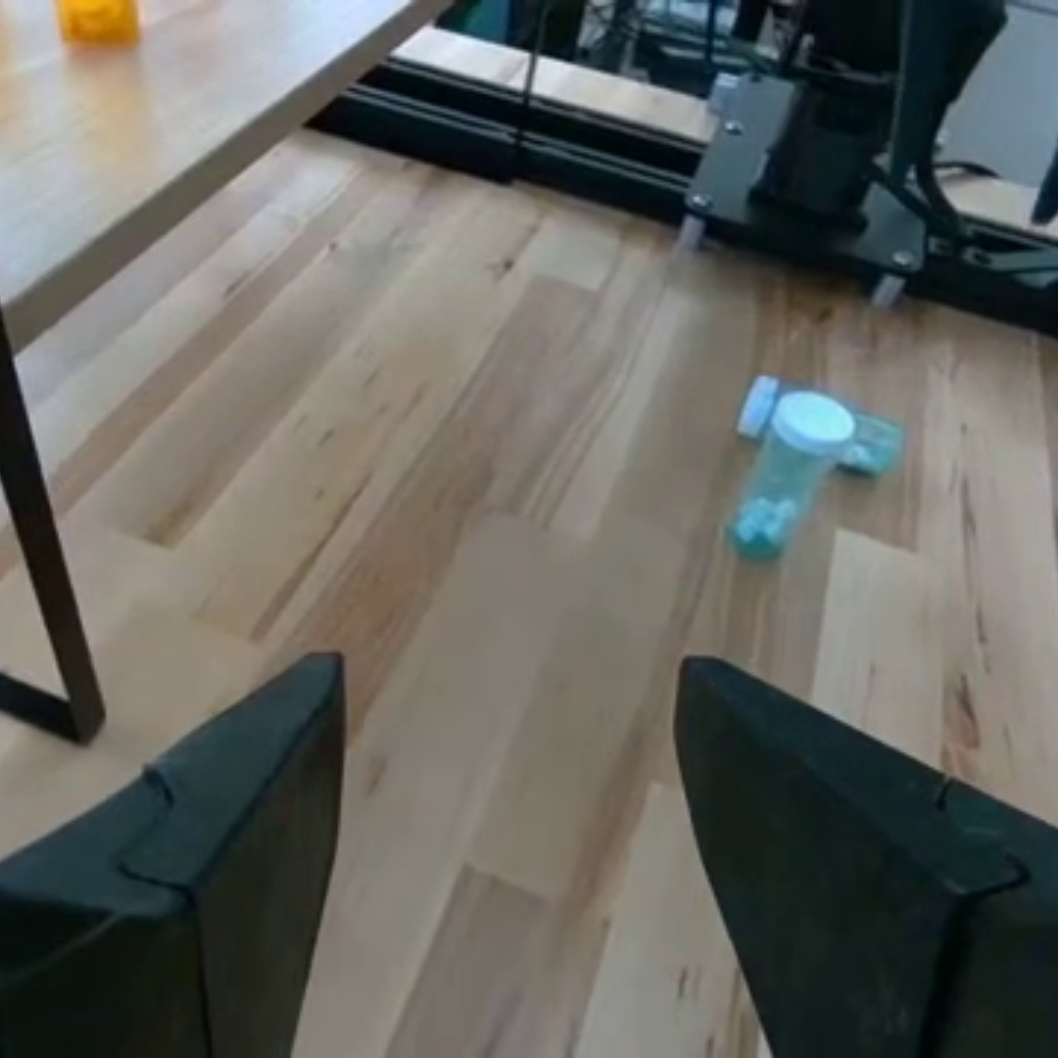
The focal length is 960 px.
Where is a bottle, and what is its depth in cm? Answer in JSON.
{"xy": [809, 436], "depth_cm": 32.6}
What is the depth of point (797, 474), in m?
0.338
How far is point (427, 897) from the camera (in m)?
0.264
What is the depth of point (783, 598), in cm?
35.4
